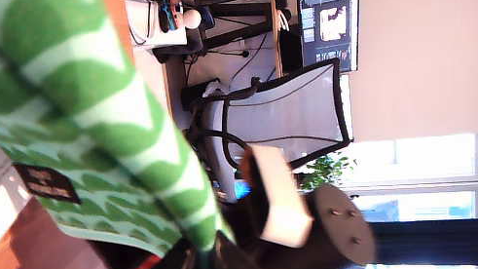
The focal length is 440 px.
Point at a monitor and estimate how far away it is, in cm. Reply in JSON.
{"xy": [330, 6], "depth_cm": 290.0}
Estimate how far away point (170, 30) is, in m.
1.727
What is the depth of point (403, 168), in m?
3.842
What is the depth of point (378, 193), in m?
3.951
